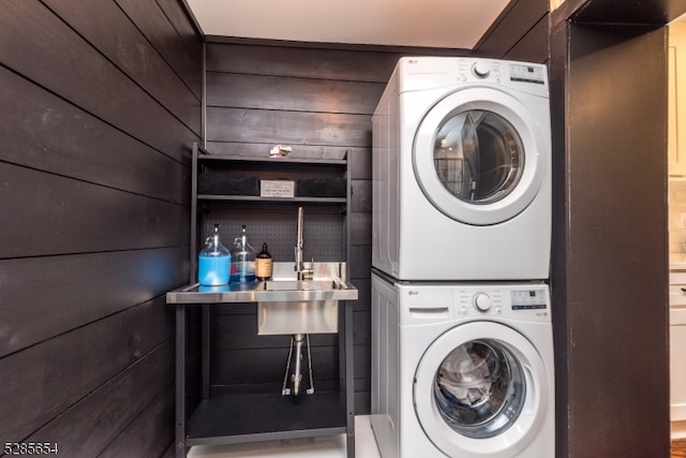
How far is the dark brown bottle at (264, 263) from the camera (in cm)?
160.9
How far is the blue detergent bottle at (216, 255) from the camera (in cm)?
142.4
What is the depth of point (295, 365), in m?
1.705
